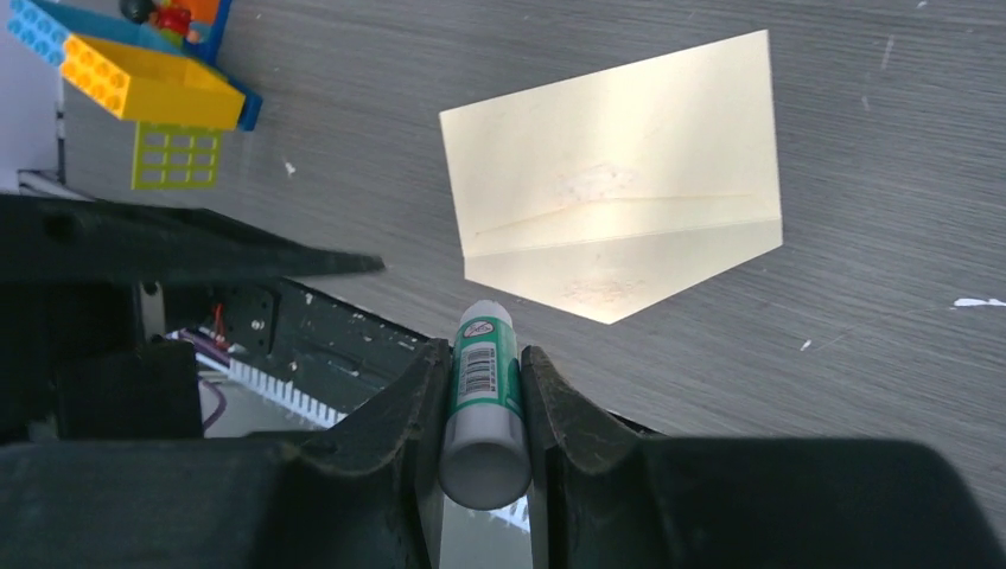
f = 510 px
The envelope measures 9 in across.
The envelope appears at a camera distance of 14 in.
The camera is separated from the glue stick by 4 in.
